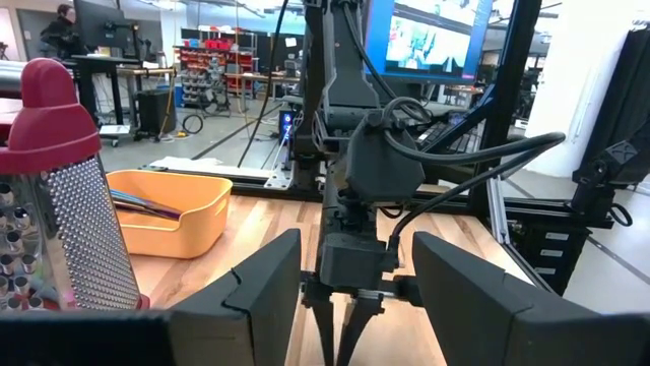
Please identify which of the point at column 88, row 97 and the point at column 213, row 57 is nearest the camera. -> The point at column 88, row 97.
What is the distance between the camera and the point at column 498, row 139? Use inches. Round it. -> 24 in.
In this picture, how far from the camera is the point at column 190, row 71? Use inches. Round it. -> 178 in.
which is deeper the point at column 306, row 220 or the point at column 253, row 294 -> The point at column 306, row 220.
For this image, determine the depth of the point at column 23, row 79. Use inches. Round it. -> 8 in.
